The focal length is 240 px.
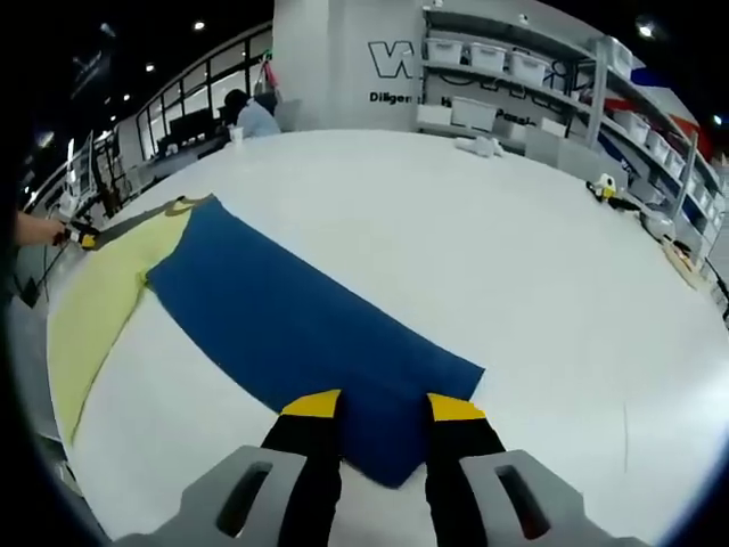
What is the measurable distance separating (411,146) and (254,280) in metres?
0.576

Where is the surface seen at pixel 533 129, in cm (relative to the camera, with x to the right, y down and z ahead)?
(118.8, -119.4, 126.3)

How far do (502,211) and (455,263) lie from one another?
167mm

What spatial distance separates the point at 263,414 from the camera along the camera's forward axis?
113mm

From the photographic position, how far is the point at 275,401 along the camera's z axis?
0.119 m

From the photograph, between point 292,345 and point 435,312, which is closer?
point 292,345

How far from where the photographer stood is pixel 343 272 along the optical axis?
0.653 feet

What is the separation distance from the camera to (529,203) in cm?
34.0

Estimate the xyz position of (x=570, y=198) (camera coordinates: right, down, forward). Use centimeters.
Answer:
(45.4, -20.6, 40.9)

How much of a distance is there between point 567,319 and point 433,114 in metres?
1.938

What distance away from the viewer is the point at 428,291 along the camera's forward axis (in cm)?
18.6

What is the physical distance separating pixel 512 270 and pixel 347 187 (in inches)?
9.99

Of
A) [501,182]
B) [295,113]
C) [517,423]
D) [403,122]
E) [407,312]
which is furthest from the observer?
[403,122]

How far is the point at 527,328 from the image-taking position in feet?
0.520

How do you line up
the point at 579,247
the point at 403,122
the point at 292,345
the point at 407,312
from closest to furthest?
the point at 292,345 → the point at 407,312 → the point at 579,247 → the point at 403,122

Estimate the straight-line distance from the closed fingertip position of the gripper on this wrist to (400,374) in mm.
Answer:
7

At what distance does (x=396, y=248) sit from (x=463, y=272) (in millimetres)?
65

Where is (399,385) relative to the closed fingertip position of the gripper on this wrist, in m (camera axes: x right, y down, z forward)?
(0.001, 0.001, 0.000)

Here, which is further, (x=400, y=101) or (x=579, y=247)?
(x=400, y=101)

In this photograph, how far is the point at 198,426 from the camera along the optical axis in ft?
0.323

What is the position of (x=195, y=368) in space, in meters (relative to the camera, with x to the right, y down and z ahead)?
(-0.128, 0.058, 0.127)

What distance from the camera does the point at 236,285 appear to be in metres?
0.185

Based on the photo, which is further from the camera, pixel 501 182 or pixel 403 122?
pixel 403 122

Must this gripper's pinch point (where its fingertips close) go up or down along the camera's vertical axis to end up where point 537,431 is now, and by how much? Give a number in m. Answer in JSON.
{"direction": "down", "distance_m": 0.033}

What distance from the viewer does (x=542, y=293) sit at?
18.6cm

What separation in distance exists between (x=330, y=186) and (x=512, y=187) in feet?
1.109

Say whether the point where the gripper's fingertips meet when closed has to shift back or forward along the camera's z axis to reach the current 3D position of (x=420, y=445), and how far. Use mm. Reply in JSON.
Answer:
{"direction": "back", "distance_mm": 25}
